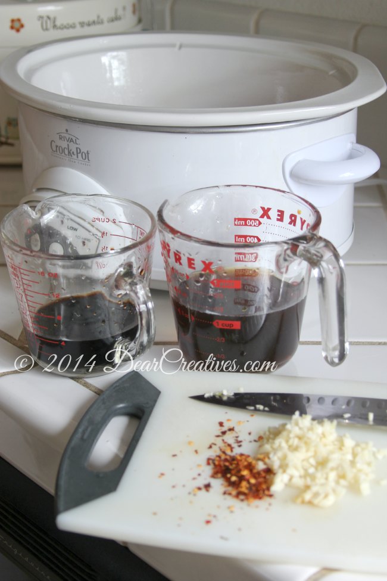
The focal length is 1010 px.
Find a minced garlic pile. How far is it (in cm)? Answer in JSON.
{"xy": [317, 460], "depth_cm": 61.6}
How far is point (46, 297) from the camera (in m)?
0.707
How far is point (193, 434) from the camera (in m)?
0.655
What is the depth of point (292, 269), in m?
0.676
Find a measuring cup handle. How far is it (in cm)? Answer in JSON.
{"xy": [327, 293], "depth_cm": 66.7}
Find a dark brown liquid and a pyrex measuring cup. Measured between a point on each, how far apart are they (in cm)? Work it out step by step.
Dark brown liquid: at (239, 320), depth ≈ 68.1 cm
Pyrex measuring cup: at (249, 276), depth ≈ 68.4 cm
Difference in the image plane ≈ 3.0 cm
Depth difference = 68.4 − 68.1 = 0.3 cm
Straight-line distance = √(difference in the image plane² + depth difference²) = √(3.0² + 0.3²) = 3.0 cm
